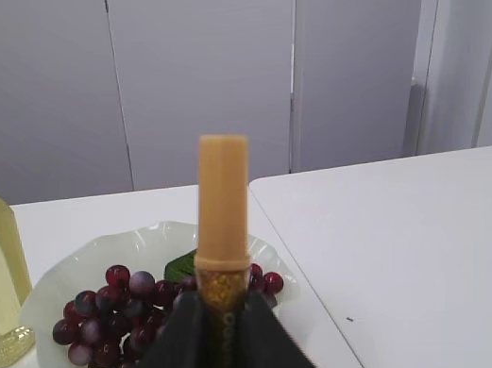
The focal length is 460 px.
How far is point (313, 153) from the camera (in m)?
1.235
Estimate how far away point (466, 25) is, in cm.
113.4
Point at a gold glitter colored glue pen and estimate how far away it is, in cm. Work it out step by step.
Pixel: (223, 259)
Edge pixels: (200, 294), (246, 294)
Size in pixels = 246 - 200 = 46 px
True size ≈ 1.1 cm
Depth = focal length · true size / size in pixels = 460 · 1.1 / 46 = 11.0 cm
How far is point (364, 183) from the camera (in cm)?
69.6
